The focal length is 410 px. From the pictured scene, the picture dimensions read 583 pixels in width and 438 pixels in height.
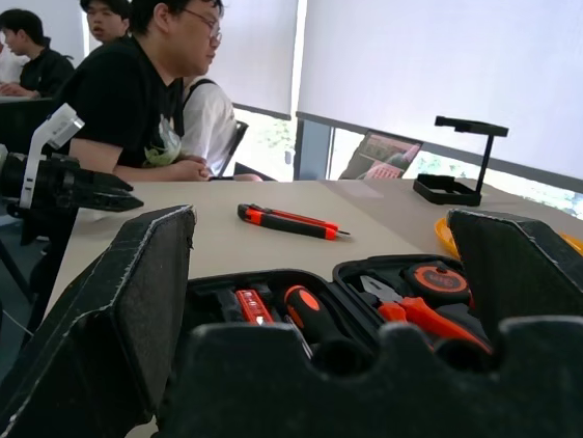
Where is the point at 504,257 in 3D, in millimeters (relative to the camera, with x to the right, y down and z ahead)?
(41, 7, 77)

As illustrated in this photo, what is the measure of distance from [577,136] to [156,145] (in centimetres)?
92.6

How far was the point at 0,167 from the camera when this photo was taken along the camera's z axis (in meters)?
0.421

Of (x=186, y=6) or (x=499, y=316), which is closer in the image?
(x=499, y=316)

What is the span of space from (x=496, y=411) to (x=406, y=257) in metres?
0.370

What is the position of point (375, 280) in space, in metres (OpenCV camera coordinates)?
(0.074, 0.055, 0.364)

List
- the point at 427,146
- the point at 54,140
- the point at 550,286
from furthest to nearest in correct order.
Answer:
the point at 427,146, the point at 54,140, the point at 550,286

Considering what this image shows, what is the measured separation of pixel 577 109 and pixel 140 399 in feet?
3.280

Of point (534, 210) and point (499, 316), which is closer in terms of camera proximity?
point (499, 316)

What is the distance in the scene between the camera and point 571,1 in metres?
0.813

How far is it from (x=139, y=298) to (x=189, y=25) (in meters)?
0.974

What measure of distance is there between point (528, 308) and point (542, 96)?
0.996 meters

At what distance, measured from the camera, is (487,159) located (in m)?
0.708

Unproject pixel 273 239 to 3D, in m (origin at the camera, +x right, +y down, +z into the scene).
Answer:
(-0.021, 0.024, 0.497)

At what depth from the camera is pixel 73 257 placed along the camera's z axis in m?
0.398

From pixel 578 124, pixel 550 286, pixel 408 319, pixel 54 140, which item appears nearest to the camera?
pixel 550 286

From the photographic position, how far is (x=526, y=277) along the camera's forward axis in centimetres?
7.1

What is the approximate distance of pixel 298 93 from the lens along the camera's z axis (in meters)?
1.752

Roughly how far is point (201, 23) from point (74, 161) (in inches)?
23.25

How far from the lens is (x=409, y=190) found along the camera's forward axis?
772 millimetres

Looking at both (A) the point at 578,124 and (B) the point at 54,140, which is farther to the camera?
(A) the point at 578,124

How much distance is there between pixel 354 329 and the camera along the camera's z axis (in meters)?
0.291

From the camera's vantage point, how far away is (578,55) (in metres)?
0.809
